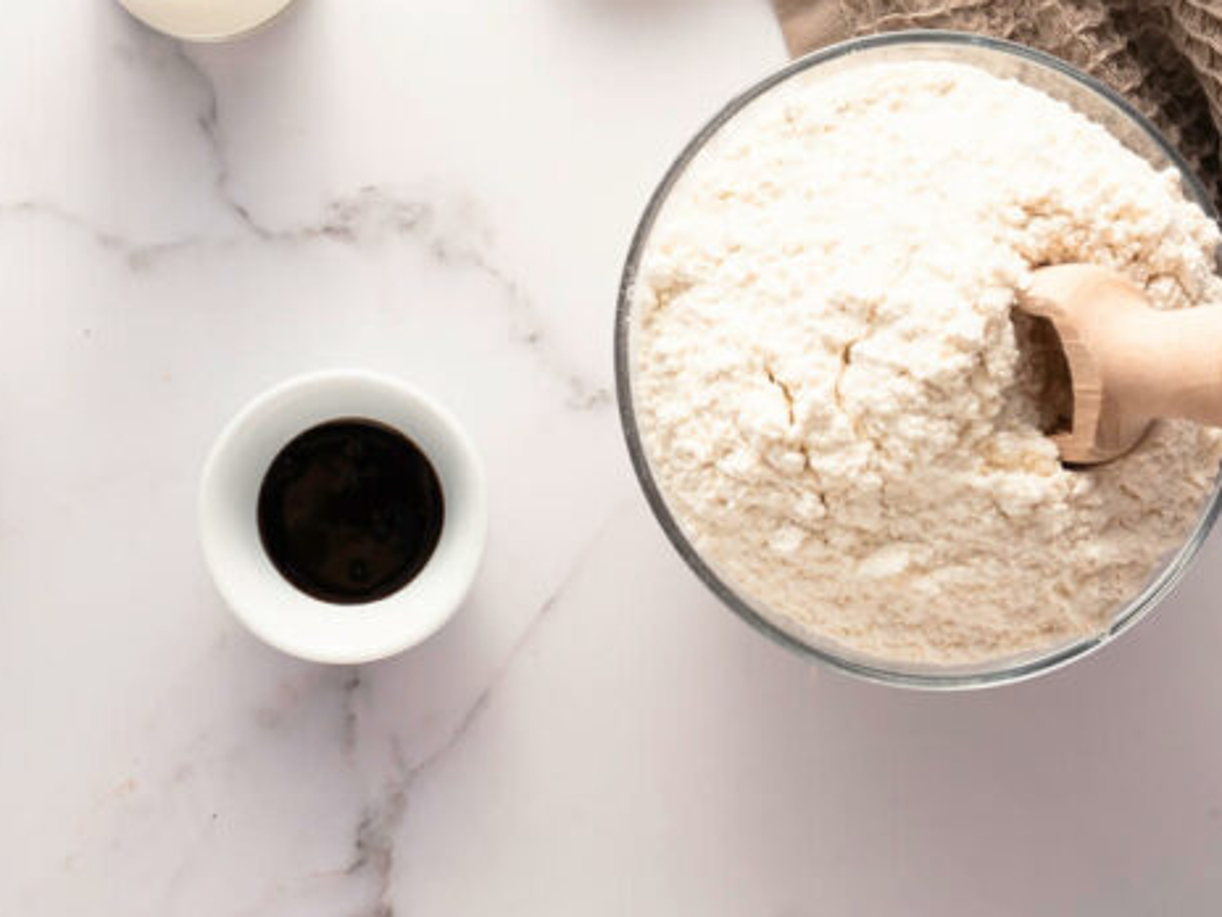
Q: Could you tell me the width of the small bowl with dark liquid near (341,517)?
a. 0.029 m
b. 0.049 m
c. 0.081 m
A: c
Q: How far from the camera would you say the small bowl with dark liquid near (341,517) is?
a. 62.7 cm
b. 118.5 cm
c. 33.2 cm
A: a
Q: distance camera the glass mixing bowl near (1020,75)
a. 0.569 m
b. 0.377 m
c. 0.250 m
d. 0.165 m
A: a
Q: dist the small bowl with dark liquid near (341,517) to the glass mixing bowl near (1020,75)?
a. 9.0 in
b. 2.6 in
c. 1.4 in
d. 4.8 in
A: a
